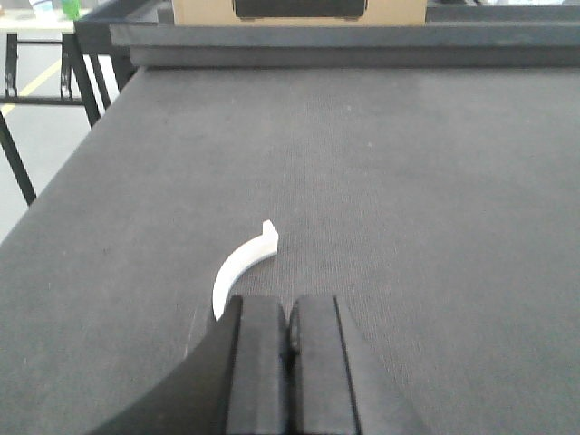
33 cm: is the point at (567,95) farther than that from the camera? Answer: yes
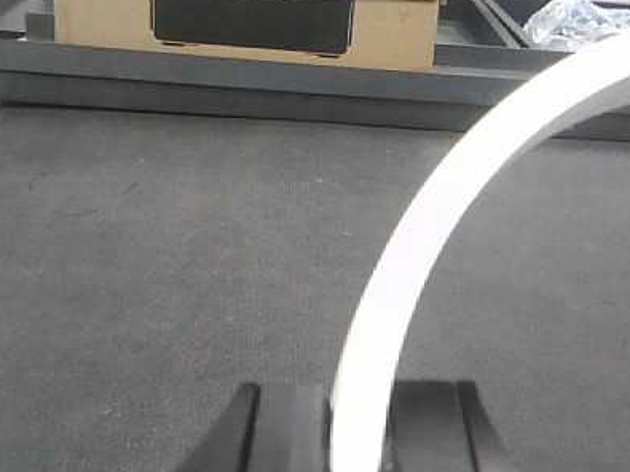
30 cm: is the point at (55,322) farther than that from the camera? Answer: yes
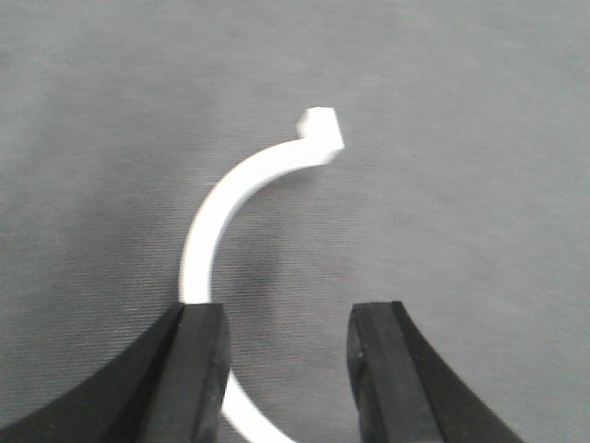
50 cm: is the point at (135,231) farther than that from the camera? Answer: no
